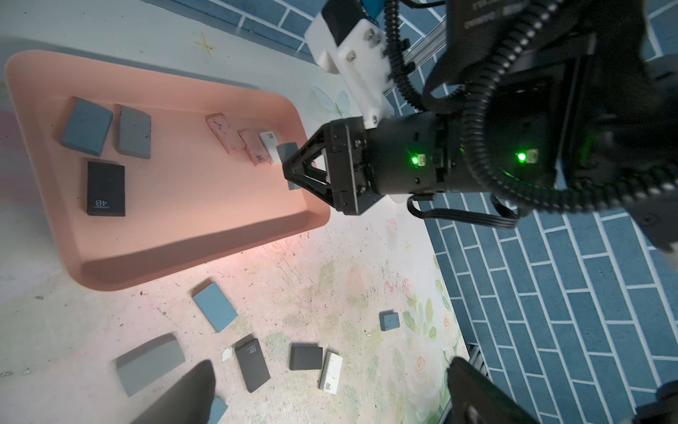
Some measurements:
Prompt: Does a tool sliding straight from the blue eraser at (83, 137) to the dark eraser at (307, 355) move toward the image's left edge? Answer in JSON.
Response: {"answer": "no"}

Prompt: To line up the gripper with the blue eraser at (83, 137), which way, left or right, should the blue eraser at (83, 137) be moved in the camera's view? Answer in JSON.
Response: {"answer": "right"}

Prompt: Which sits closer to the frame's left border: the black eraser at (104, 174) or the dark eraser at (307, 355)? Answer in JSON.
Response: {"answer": "the black eraser"}

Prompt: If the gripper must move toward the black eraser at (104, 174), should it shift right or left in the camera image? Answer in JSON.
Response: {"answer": "left"}

